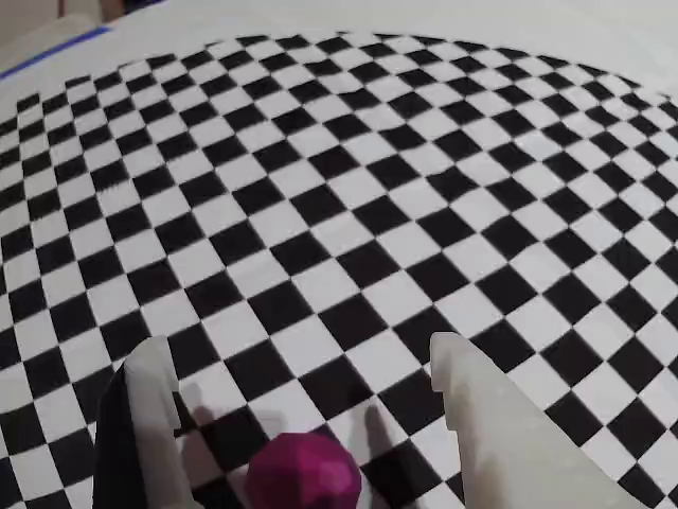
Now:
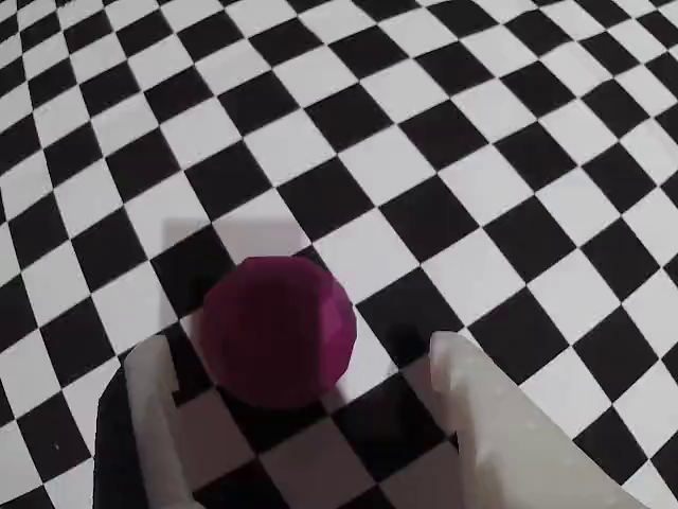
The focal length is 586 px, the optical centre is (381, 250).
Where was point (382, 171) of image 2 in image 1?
[380, 367]
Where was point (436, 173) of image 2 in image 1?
[422, 368]
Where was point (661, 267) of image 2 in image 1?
[604, 427]
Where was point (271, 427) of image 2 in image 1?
out of view
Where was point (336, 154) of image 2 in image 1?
[343, 354]
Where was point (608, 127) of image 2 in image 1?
[564, 318]
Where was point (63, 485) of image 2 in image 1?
out of view
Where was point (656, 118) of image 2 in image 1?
[607, 303]
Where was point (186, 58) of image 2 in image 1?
[218, 264]
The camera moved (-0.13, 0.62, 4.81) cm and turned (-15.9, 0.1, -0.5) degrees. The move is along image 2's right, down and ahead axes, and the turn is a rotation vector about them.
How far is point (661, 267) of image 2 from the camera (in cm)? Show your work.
Same point in image 1: (604, 427)
Lens distortion: too large to triangulate
Depth ~ 15.3 cm
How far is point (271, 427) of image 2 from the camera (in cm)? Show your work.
Same point in image 1: out of view, so can't triangulate
Depth ~ 13.1 cm
